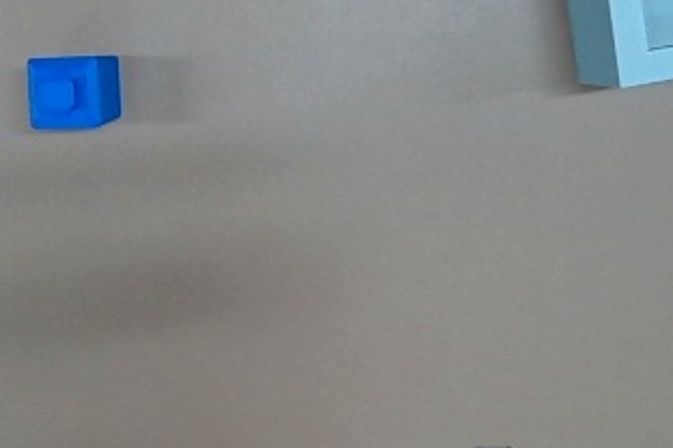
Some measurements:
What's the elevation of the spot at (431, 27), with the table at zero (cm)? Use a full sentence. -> Measured up from the table, the spot at (431, 27) is at 0.0 centimetres.
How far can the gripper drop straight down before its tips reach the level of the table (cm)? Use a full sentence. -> The fingertips are 45.4 centimetres off the table.
